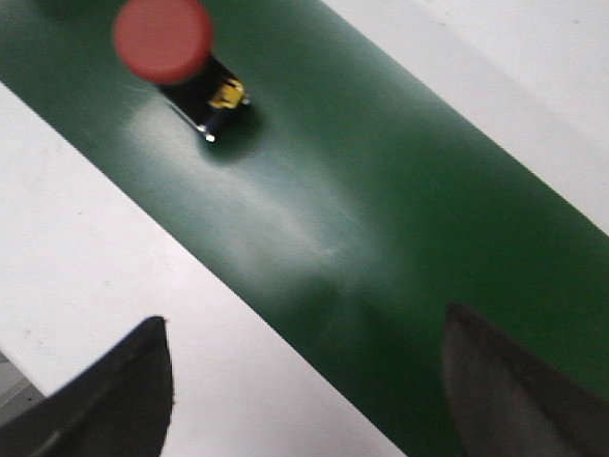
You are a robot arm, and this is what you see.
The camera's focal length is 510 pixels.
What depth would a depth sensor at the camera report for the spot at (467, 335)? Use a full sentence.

The scene depth at the spot at (467, 335) is 3.9 inches.

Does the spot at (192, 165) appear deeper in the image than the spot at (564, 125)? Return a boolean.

False

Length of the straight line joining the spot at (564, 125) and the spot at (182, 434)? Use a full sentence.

Taking depth into account, the spot at (564, 125) and the spot at (182, 434) are 12.3 inches apart.

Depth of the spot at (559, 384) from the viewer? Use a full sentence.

The z-distance from the camera to the spot at (559, 384) is 3.2 inches.

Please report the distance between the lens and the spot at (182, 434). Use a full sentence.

From where the picture was taken, the spot at (182, 434) is about 12.6 inches away.

